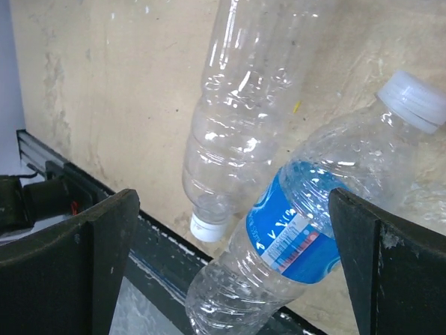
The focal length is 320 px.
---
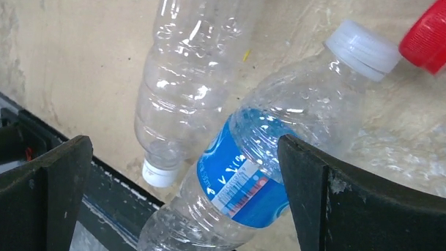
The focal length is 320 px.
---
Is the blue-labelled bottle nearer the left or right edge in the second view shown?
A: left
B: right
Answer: B
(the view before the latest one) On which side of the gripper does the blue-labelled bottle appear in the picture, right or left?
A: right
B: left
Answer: A
